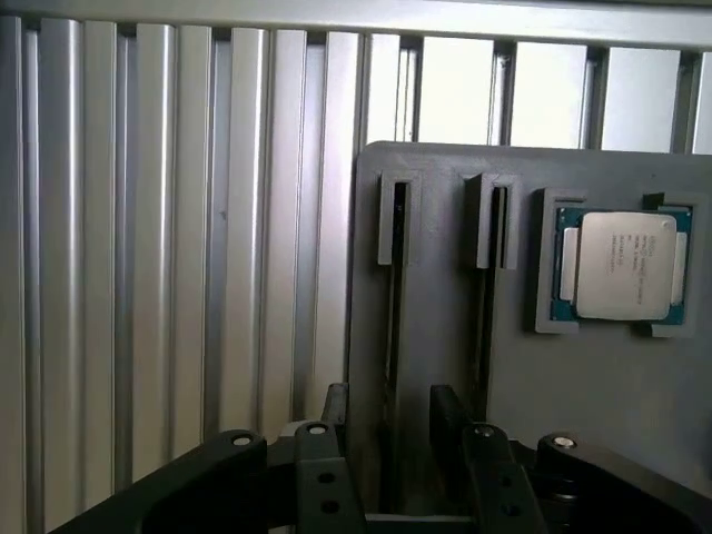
The z-distance from the camera to the edge-on ram near (392, 334) is 18 cm.
The grey holder near (612, 389) is at a depth of 19 cm.
Pixel (91, 224) appears at a camera distance of 19 cm.
From the viewpoint of this photo, pixel (269, 167) is 19 cm away.
In this image, the depth of pixel (367, 250) is roughly 18 cm.
